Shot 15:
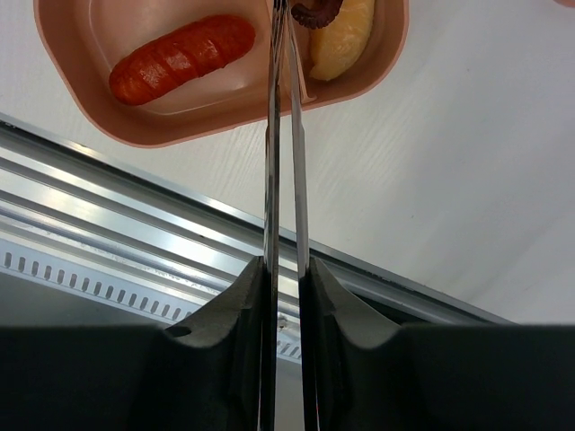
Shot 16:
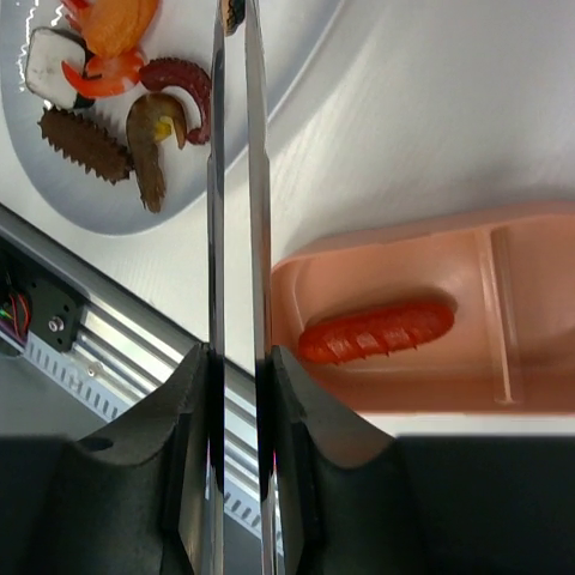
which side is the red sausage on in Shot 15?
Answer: left
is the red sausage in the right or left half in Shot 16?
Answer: right
